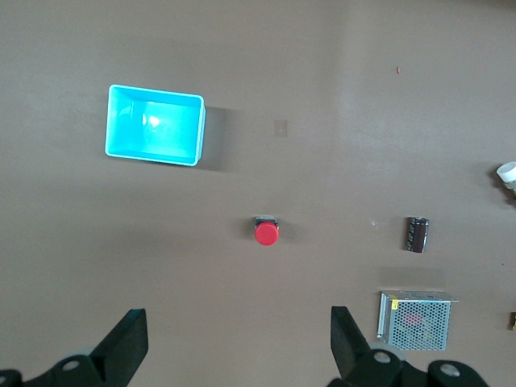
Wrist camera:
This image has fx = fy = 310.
Prompt: Would a 2 cm slot accommodate the red button seen at x=266, y=231 widthwise? Yes or no?
Response: No

Prompt: What is the depth value of the red button seen at x=266, y=231 in centimetres?
Response: The red button seen at x=266, y=231 sits about 51.3 cm away.

